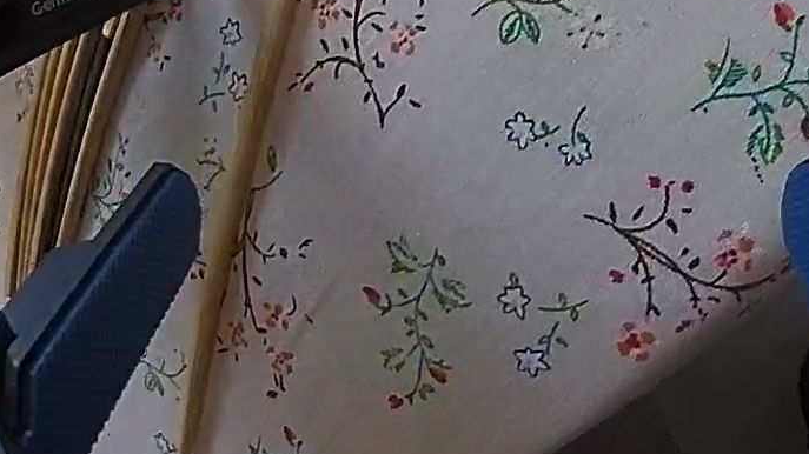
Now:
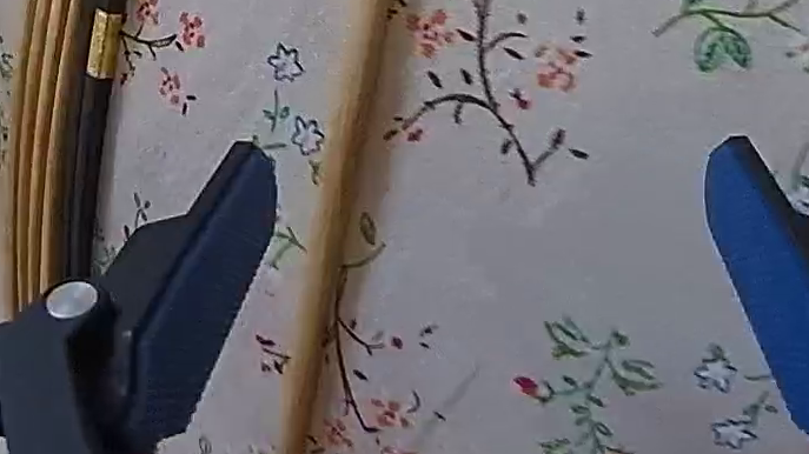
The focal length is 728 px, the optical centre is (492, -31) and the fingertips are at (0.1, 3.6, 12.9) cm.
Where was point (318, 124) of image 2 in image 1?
[246, 77]
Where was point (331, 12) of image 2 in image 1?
out of view
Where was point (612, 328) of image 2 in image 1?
[435, 249]
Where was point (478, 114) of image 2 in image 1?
[350, 72]
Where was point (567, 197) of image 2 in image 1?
[405, 137]
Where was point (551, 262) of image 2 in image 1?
[393, 190]
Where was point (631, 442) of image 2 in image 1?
[449, 357]
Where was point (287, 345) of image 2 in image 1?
[209, 255]
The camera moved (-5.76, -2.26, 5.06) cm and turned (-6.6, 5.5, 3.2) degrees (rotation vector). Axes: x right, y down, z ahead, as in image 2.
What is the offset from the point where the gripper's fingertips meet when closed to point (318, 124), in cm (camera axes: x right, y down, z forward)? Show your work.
Match in image 1: (246, 77)
Lens distortion: small
With the camera's turn undone = (246, 77) rotated by (6.6, -5.5, -3.2) degrees = (173, 11)
Disparity in x = 173 − 318 = -145 px
Pixels from centre = 173 − 492 = -319 px
Depth = (focal length × move right − pixels from centre × move ahead) / disparity = (728 × (-5.76) − (-319) × 5.06) / (-145) = (-4193.28 − (-1614.14)) / (-145) = -2579.14 / (-145) = 17.8 cm
Right of the camera ≈ -4.4 cm
Down from the camera ≈ 3.9 cm
From the fingertips = (right, down, depth) − fingertips = (-4.4, 3.9, 17.8) − (0.1, 3.6, 12.9) = (-4.5, 0.3, 4.9) cm
Between the fingers? no
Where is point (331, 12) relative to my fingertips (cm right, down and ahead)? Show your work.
Match in image 1: out of view, so can't triangulate
Estimated depth ≈ 16.8 cm
Right of the camera = (x − centre x) × depth / focal length = (331 − 492) × 16.8 / 728 = -3.7 cm
Down from the camera = (y − centre y) × depth / focal length = (12 − (-31)) × 16.8 / 728 = 1.0 cm
From the fingertips = (right, down, depth) − fingertips = (-3.7, 1.0, 16.8) − (0.1, 3.6, 12.9) = (-3.8, -2.6, 3.9) cm
Between the fingers? no
